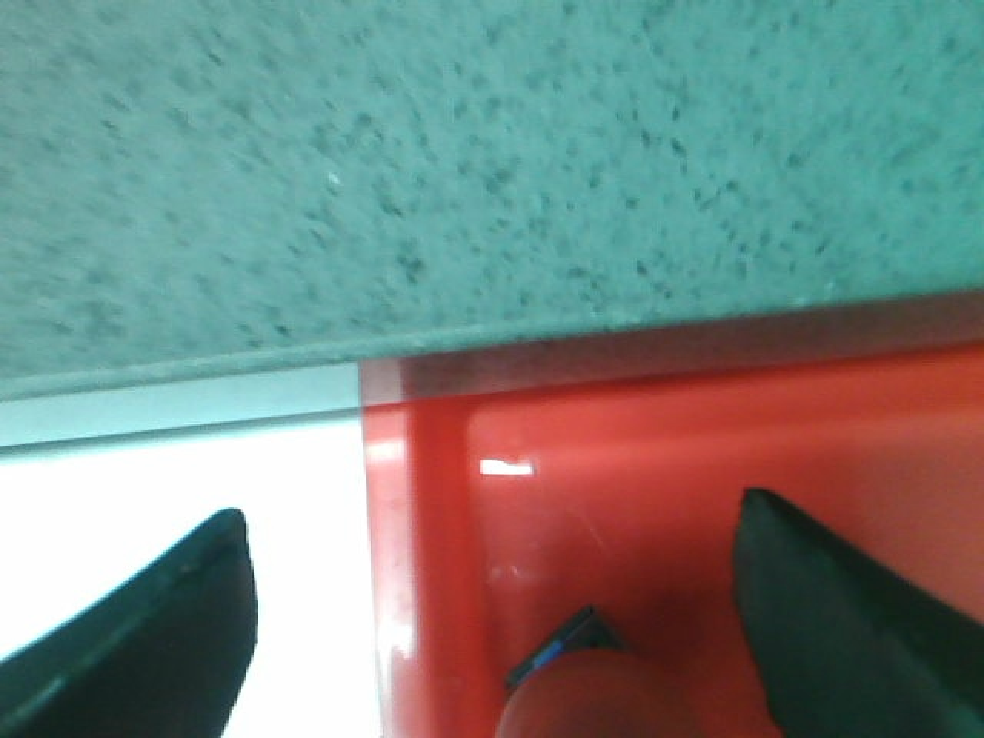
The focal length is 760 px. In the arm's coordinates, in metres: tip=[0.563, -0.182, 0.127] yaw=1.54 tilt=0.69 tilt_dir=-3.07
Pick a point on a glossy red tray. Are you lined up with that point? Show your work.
Glossy red tray: pixel (525, 508)
Going straight down, the gripper lands at: (537, 579)
Gap right in the image ≈ -0.003 m
Gap up in the image ≈ 0.019 m
Image right, in the arm's axes = (cos(yaw), sin(yaw)) = (cos(1.54), sin(1.54)) = (0.031, 1.000)
Image up, in the arm's axes = (-sin(yaw), cos(yaw)) = (-1.000, 0.031)
Move = gap right · image right + gap up · image up = -0.003 · (0.031, 1.000) + 0.019 · (-1.000, 0.031) = (-0.019, -0.002) m
Target = tip + move = (0.563, -0.182) + (-0.019, -0.002) = (0.544, -0.184) m
Length of the move = √((-0.019)² + (-0.002)²) = 0.019 m
Lined up (within 0.02 m)? 0.019 < 0.02, so yes
